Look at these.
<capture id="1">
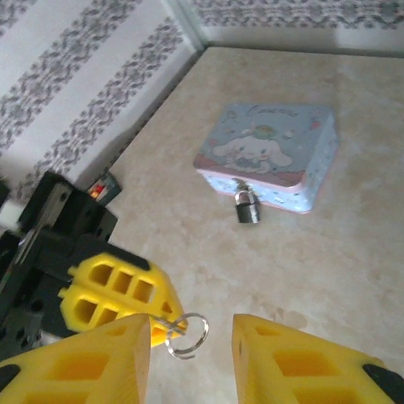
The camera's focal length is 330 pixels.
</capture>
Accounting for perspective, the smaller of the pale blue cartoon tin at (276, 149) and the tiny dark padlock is the tiny dark padlock.
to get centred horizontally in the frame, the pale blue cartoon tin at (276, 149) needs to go left.
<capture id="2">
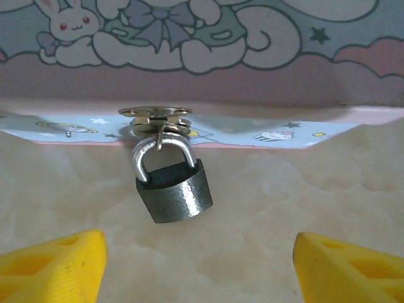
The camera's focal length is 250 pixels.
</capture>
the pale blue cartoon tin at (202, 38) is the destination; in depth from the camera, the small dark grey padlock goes closer
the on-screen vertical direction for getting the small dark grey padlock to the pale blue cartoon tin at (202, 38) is up
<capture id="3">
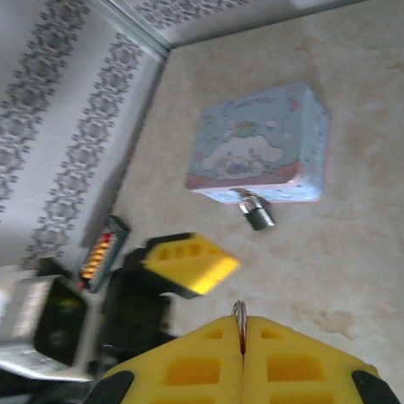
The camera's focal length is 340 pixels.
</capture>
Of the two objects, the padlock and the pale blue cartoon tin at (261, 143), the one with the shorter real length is the padlock.
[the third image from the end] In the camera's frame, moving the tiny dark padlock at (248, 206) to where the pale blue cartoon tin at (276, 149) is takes 30 millimeters to the right, 76 millimeters up and 36 millimeters back.
